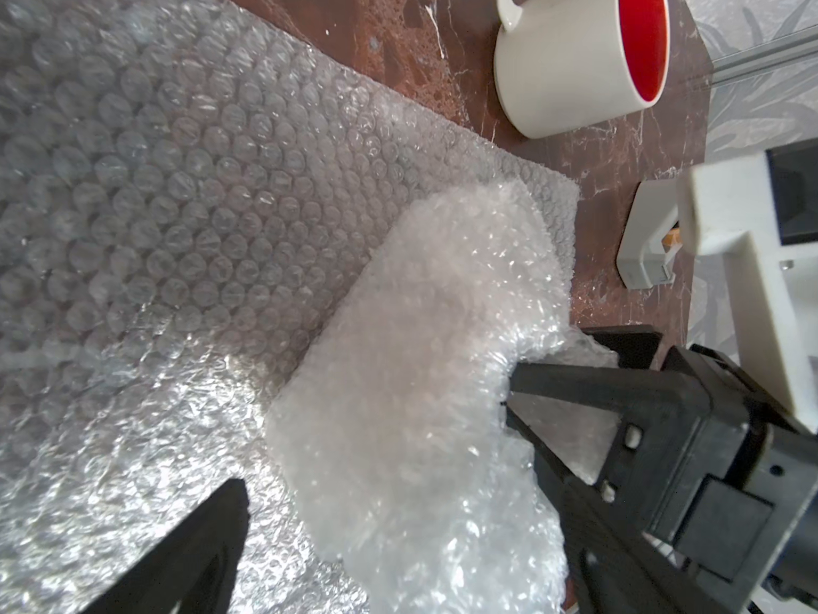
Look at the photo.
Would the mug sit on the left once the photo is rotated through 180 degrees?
yes

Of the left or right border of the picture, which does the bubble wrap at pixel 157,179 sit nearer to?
left

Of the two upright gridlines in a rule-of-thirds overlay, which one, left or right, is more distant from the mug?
left

